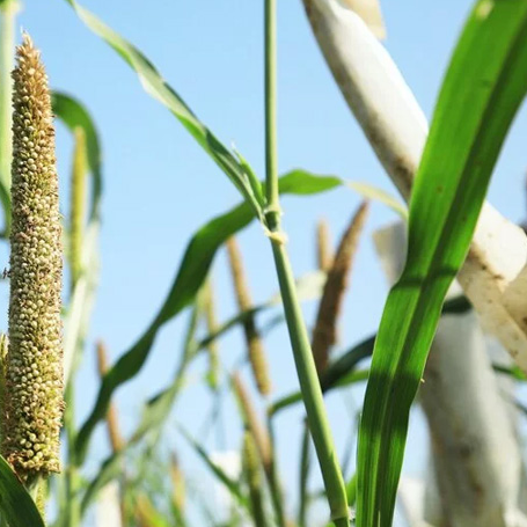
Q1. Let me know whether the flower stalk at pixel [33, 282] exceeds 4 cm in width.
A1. nope

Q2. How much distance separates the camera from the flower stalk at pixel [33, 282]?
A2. approx. 836 mm

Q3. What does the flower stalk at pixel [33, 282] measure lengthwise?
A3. approx. 245 mm

